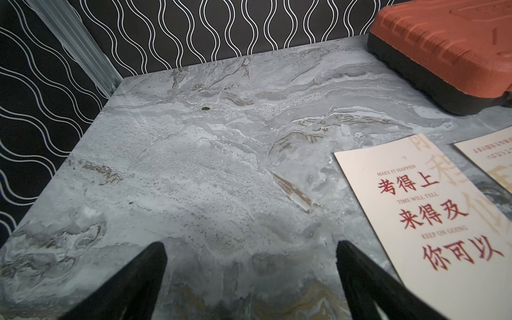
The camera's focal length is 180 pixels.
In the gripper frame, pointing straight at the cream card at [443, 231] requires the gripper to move down.
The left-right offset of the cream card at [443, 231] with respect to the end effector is 0.144 m right.
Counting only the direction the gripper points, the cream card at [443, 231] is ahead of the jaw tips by 0.032 m.
